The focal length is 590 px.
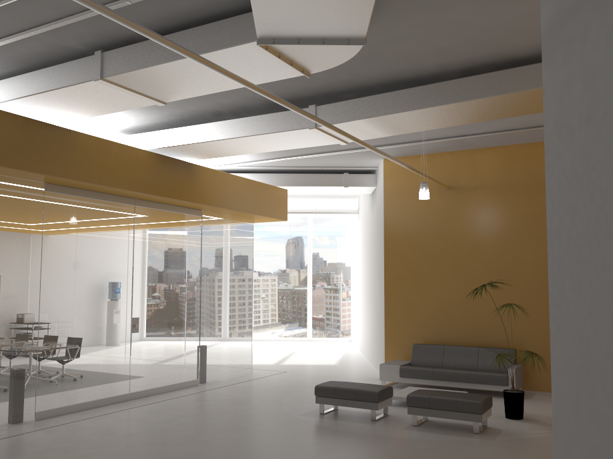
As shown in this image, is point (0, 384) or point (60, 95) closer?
point (60, 95)

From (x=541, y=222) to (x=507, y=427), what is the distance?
4.32m

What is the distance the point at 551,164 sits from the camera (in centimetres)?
401

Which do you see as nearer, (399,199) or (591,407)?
(591,407)

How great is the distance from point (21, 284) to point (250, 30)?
4836 millimetres

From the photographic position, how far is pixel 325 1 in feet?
15.6

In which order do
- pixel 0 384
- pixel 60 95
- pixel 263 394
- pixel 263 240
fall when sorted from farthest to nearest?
1. pixel 263 240
2. pixel 263 394
3. pixel 0 384
4. pixel 60 95

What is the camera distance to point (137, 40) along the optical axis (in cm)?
647

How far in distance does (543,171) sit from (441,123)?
370 centimetres

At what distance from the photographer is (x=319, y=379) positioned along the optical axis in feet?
38.5

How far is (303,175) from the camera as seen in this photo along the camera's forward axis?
1345cm

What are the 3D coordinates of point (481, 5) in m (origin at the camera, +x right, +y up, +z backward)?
(1.66, 2.12, -5.63)

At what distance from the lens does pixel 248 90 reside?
8.10 meters

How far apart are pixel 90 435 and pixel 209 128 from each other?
4.60m

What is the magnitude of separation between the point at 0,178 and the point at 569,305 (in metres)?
7.05

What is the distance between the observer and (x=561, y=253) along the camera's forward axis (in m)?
3.84

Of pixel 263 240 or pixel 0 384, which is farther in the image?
pixel 263 240

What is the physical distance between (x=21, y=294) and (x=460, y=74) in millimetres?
6421

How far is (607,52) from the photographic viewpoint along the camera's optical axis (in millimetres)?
3281

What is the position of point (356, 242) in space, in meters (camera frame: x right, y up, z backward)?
(1.55, -0.41, -18.27)

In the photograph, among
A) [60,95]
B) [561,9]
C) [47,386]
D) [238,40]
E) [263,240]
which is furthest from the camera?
[263,240]

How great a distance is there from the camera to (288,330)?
1995 centimetres

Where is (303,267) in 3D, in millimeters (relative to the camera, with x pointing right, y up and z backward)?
(-114, -1298, -20161)
